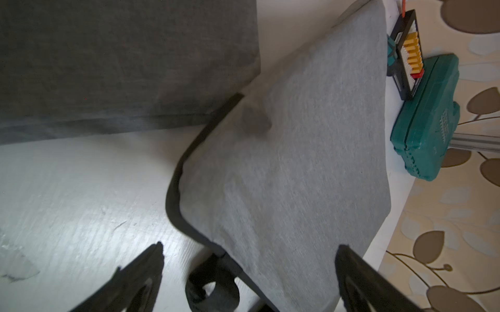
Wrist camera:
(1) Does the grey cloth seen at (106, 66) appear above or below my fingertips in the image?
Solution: above
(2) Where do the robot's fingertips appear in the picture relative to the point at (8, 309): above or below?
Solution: above
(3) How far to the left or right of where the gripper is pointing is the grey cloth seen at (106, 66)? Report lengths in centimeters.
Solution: left 7.0
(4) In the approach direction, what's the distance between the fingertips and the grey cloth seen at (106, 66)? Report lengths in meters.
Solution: 0.032
